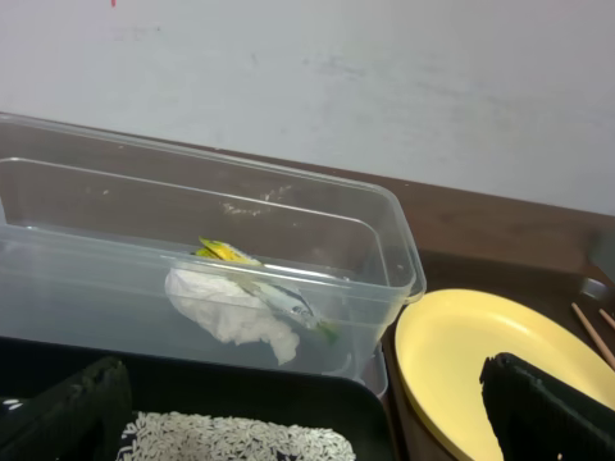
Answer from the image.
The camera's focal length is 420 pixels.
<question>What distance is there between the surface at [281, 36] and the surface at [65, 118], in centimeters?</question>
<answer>31.3 cm</answer>
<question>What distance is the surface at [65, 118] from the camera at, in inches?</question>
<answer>22.1 in</answer>
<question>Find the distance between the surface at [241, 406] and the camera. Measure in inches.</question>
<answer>9.8 in</answer>
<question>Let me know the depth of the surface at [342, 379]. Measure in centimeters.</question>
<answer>24.7 cm</answer>
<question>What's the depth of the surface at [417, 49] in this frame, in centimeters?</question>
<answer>53.9 cm</answer>
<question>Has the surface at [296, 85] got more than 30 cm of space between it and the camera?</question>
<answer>Yes</answer>
